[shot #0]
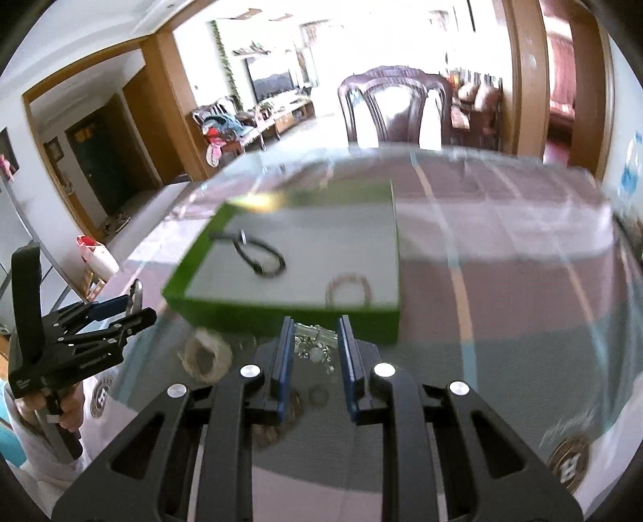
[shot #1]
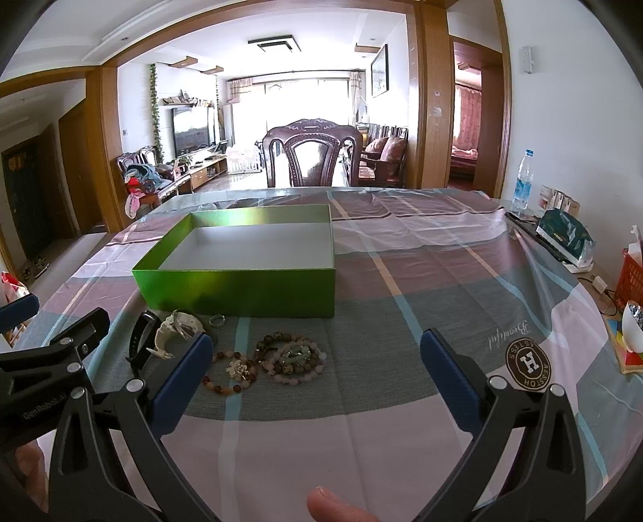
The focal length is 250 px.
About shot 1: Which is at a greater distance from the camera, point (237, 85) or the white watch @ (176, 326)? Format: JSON {"value": "point (237, 85)"}
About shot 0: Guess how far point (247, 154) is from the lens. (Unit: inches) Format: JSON {"value_in": 32.3}
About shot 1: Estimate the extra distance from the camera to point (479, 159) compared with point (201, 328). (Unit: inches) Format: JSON {"value_in": 91.2}
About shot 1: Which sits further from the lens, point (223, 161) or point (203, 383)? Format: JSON {"value": "point (223, 161)"}
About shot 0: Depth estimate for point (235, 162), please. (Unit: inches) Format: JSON {"value_in": 31.0}
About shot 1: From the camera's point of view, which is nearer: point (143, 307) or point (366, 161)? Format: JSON {"value": "point (143, 307)"}
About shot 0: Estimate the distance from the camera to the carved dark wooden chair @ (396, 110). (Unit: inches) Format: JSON {"value_in": 30.8}
